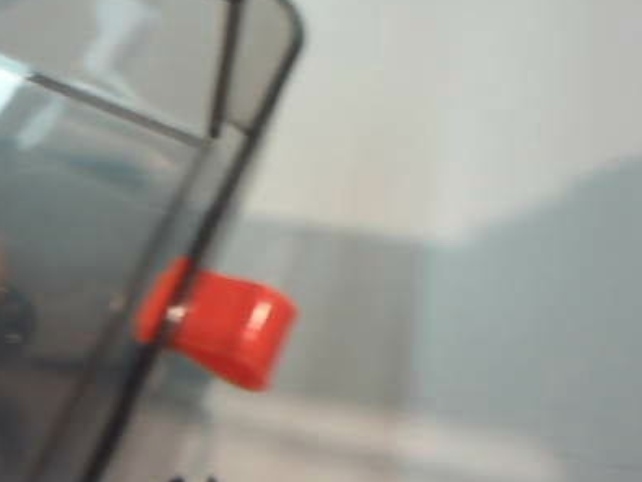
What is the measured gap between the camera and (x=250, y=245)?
225 mm

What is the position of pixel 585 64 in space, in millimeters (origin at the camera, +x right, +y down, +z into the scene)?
(110, -74, 317)

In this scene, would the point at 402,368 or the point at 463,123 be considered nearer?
the point at 402,368

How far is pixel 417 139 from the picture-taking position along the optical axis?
268mm

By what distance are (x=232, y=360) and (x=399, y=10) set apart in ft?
0.741

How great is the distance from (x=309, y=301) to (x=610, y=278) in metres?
0.103

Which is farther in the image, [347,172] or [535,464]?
[347,172]

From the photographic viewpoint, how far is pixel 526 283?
0.793ft

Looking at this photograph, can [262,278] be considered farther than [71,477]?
Yes

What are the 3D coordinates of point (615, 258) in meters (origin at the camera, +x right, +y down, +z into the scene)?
(0.098, 0.006, 0.257)

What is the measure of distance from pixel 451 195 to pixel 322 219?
48 millimetres

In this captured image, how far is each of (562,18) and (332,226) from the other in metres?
0.168

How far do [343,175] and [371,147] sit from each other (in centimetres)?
1.8

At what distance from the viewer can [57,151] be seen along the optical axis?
228 mm

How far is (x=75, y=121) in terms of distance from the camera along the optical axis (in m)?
0.236

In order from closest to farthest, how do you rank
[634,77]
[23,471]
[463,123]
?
[23,471] → [463,123] → [634,77]

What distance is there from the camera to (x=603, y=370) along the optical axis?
0.230m

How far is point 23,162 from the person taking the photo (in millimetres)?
222

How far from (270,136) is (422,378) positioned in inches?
3.77

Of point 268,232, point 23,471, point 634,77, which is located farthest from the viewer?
point 634,77

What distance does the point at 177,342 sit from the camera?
0.417ft

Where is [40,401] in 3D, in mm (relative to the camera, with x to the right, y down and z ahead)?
(-71, 40, 184)

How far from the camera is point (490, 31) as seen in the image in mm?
315
